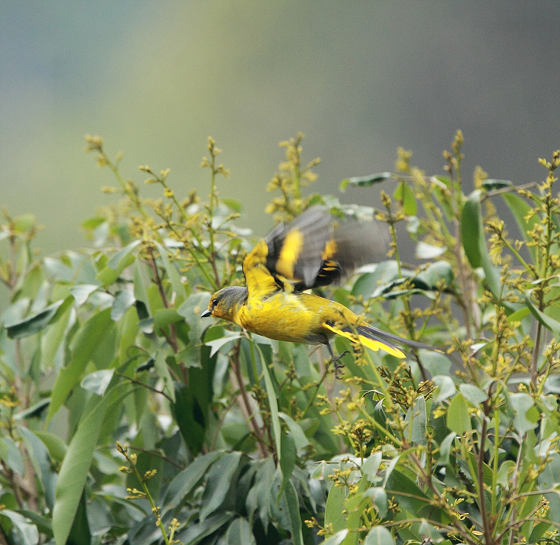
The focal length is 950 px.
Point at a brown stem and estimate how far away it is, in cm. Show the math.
Position in the image: (246, 401)
Edges: (235, 344), (263, 457)
Span in the image = √((263 − 235)² + (457 − 344)²) = 116 px
Real span ≈ 8.8 cm
Distance from the camera = focal length × real span ÷ span in the image = 950 × 8.8 ÷ 116 = 72.1 cm
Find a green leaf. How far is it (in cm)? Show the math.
Position in the image: (80, 358)
Edges: (46, 423), (107, 308)
Span in the image = √((107 − 46)² + (423 − 308)²) = 130 px
Real span ≈ 10.1 cm
Distance from the camera = focal length × real span ÷ span in the image = 950 × 10.1 ÷ 130 = 73.8 cm
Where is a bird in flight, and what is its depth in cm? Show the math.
Position in the image: (301, 271)
Edges: (210, 298), (437, 349)
Span in the image = √((437 − 210)² + (349 − 298)²) = 233 px
Real span ≈ 16.0 cm
Distance from the camera = focal length × real span ÷ span in the image = 950 × 16.0 ÷ 233 = 65.2 cm
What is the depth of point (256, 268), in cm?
65.9
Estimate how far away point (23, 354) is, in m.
0.900
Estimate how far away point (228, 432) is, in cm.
81.3
